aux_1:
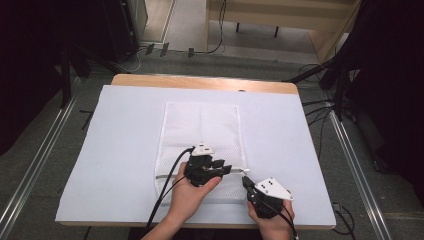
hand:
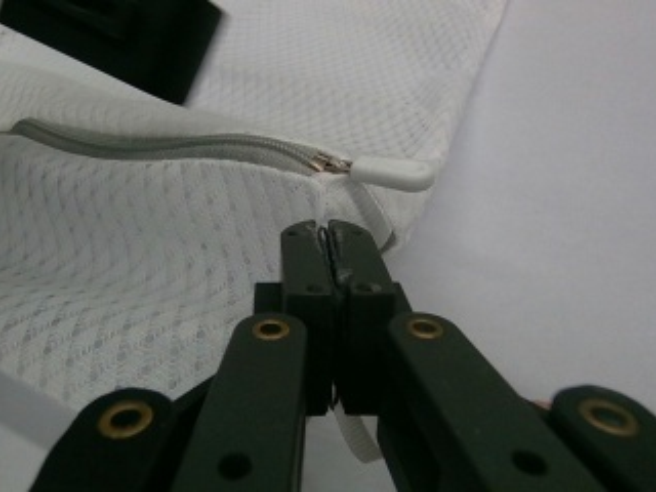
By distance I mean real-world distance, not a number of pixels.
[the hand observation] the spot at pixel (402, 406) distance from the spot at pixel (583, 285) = 11.3 centimeters.
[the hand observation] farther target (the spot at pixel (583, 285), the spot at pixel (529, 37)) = The spot at pixel (529, 37).
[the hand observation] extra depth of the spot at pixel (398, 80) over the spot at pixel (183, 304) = 10.4 centimeters.
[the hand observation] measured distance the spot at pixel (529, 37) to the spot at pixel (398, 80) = 9.3 centimeters.
